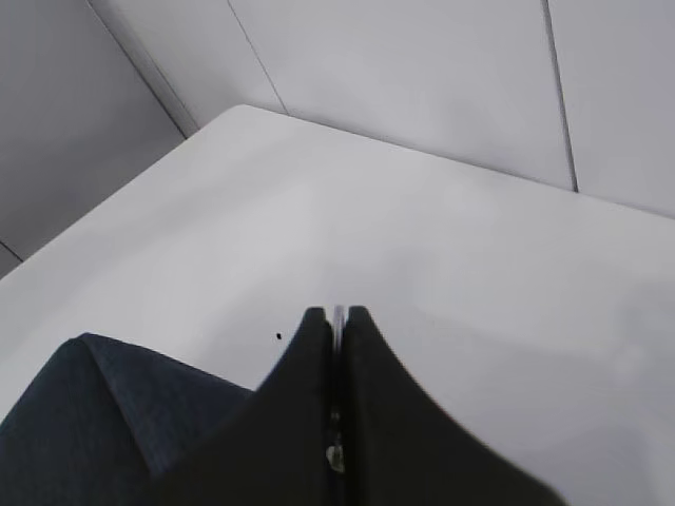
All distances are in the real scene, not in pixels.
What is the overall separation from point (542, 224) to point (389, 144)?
0.659 ft

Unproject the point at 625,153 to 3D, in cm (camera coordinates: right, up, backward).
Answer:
(17.7, 5.0, -32.3)

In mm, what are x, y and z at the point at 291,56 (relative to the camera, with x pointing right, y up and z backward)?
(-53, 194, -569)

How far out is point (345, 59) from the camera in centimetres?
49.4

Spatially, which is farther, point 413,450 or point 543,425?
point 543,425

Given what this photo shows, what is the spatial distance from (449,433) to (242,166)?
59.5cm

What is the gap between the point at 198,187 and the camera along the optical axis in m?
0.648

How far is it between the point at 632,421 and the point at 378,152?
34.0 cm

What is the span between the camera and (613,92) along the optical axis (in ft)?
0.990

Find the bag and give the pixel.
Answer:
(101, 406)

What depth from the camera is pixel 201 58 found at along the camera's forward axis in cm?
78.4

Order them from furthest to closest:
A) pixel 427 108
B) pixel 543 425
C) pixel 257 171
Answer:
pixel 257 171
pixel 427 108
pixel 543 425

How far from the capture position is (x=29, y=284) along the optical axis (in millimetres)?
656

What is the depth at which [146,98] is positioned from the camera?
103.5 cm

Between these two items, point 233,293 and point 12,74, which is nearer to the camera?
point 233,293

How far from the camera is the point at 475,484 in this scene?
0.058 m

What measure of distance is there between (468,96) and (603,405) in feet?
0.777

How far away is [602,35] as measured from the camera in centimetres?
28.3
